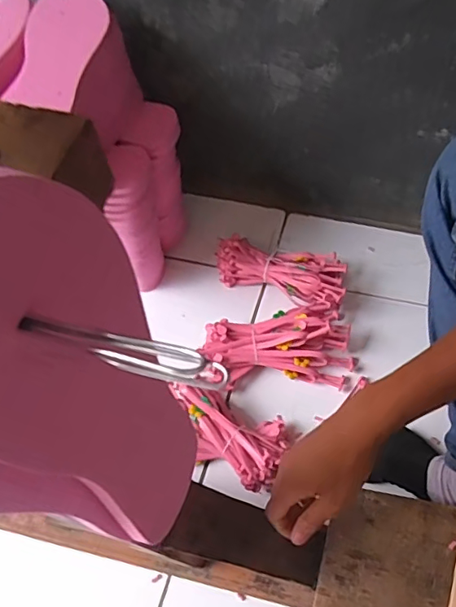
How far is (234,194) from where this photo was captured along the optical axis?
36.50 inches

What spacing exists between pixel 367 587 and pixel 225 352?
364 millimetres

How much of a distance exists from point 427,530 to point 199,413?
323 millimetres

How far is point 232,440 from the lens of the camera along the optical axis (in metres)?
0.681

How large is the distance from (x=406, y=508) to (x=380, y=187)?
0.486 m

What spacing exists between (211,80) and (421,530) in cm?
64.0

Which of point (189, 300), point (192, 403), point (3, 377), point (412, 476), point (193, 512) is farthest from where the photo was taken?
point (189, 300)

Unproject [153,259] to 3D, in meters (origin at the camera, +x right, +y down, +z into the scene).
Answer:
(-0.112, -0.064, 0.846)

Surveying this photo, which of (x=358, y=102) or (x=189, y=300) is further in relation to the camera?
(x=189, y=300)

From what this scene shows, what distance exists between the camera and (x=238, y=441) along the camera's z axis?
26.75 inches

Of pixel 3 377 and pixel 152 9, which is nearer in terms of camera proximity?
pixel 3 377

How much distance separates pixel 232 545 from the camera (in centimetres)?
46.9

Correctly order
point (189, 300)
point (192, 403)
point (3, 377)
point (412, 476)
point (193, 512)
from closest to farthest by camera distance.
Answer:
point (3, 377), point (193, 512), point (412, 476), point (192, 403), point (189, 300)

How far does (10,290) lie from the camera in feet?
0.557

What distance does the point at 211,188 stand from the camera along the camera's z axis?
3.048 ft

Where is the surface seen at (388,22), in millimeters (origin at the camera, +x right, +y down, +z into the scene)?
(184, -315, 602)

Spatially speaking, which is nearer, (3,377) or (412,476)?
(3,377)

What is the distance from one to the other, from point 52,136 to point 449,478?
1.807 feet

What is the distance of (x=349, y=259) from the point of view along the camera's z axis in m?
0.841

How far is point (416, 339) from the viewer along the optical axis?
0.760 m

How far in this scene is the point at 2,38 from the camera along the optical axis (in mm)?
666

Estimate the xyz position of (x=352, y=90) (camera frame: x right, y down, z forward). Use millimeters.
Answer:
(165, -274, 691)

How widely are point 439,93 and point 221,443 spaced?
1.722ft
